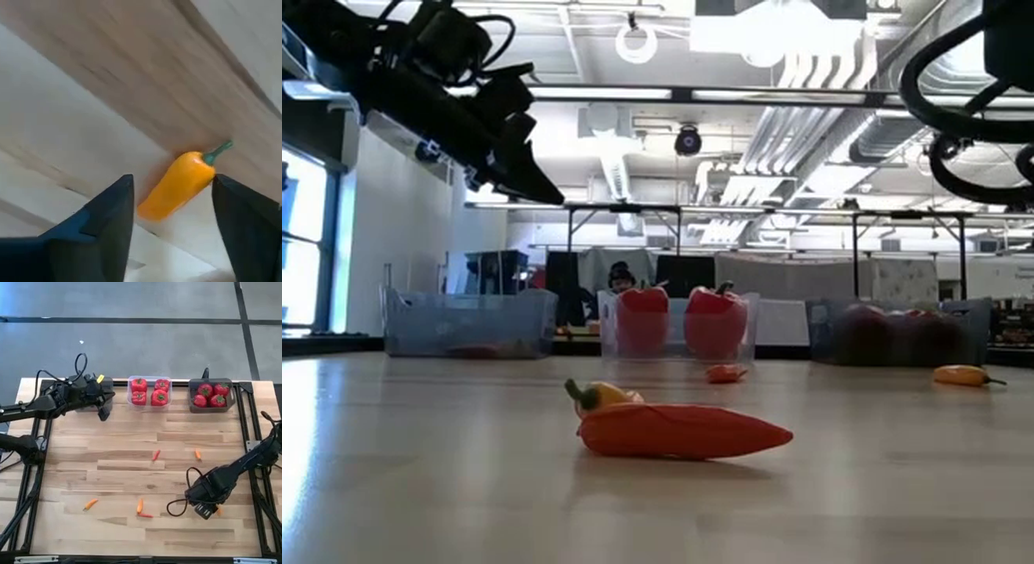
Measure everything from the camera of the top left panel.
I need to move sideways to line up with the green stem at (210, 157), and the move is 1.4cm to the right.
